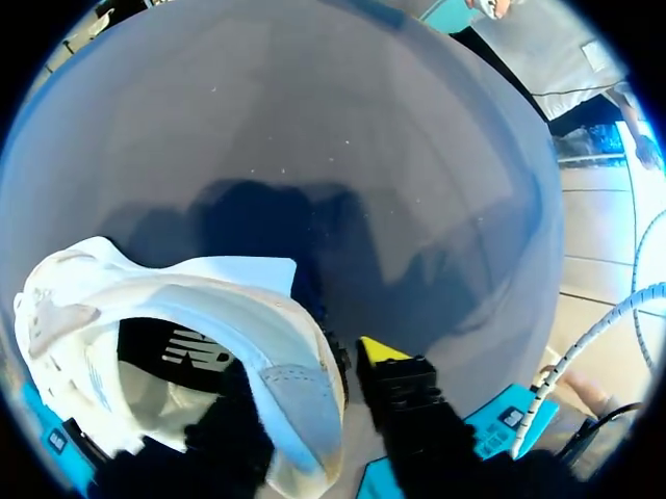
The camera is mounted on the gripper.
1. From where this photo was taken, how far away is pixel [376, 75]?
about 15.3 cm
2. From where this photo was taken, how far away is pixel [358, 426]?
about 17.5 cm
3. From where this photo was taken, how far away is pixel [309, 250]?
about 14.9 cm
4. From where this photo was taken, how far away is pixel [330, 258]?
about 15.4 cm
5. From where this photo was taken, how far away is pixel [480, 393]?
about 24.0 cm
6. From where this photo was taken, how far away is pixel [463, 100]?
about 18.7 cm
